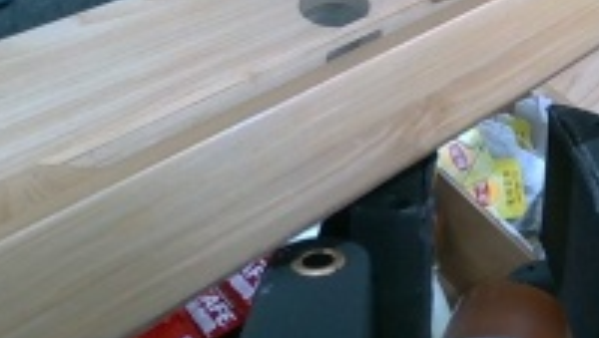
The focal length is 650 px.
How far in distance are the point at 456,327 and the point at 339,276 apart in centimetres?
14.3

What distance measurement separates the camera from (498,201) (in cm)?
27.7

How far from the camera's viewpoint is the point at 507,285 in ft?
0.666

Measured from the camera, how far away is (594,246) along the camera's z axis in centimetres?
7.5

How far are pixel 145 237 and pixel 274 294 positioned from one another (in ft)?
0.050

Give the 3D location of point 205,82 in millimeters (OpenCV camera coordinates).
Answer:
(-55, -53, 410)

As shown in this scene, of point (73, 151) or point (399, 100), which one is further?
point (73, 151)

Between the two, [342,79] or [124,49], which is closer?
[342,79]

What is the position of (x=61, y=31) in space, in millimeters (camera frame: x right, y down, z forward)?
(-148, -88, 442)

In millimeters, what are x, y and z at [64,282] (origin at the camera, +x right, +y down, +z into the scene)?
(-23, 11, 71)

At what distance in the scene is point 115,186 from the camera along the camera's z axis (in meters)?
0.072

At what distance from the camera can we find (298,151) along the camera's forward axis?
7.8 centimetres

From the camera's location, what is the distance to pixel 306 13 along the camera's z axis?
17.69 inches

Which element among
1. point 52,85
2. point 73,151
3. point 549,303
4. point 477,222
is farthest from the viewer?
point 52,85

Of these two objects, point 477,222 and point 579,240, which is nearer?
point 579,240

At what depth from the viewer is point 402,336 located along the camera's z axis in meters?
0.082

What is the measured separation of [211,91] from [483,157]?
184 millimetres

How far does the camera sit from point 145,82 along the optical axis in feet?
1.351

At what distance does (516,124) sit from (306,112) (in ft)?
0.782

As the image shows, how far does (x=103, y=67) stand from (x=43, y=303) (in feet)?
1.209

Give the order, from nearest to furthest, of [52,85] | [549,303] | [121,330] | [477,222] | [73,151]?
[121,330] < [549,303] < [477,222] < [73,151] < [52,85]

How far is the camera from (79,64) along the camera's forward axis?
0.423 metres

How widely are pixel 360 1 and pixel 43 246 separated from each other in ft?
1.351
